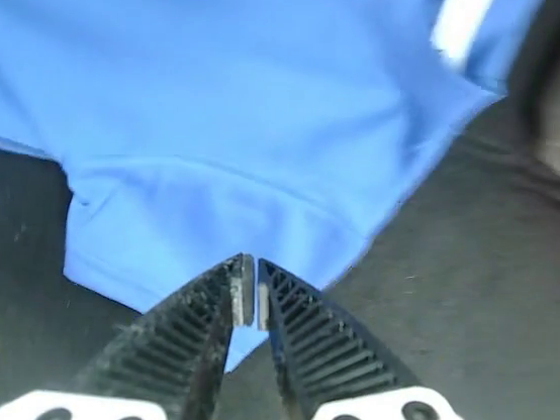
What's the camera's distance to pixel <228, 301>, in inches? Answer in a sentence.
In this image, the depth of pixel <228, 301> is roughly 4.5 inches.
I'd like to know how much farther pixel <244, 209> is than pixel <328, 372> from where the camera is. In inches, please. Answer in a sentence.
The camera's distance to pixel <244, 209> is greater than its distance to pixel <328, 372> by 4.9 inches.
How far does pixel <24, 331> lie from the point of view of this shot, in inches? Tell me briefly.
The camera depth at pixel <24, 331> is 9.8 inches.
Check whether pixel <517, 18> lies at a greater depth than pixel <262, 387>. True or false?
False.
